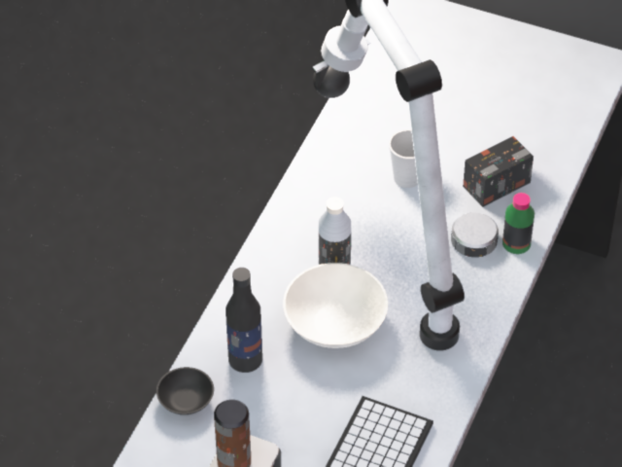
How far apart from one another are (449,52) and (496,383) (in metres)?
0.729

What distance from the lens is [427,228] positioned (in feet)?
10.584

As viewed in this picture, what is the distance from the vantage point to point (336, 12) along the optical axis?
4868 millimetres

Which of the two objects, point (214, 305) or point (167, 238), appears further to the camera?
point (167, 238)

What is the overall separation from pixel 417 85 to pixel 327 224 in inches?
17.00

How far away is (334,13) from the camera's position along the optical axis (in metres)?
4.865

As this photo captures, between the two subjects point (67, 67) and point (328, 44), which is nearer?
point (328, 44)

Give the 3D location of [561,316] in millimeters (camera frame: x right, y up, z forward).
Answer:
(544, -181, 4235)

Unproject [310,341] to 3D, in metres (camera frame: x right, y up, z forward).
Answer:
(-0.001, -0.184, 3.347)

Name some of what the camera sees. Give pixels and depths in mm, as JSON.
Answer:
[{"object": "can", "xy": [474, 234], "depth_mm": 3518}]

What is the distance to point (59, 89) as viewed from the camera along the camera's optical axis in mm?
4695

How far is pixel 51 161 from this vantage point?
4.541 m

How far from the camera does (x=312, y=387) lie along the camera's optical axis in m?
3.341

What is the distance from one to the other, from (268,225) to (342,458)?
0.542 meters

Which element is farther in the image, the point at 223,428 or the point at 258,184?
the point at 258,184

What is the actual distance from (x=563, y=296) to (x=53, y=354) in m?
1.114

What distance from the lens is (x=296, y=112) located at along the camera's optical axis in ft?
15.226

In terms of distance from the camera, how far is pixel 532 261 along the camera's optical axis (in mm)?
3523
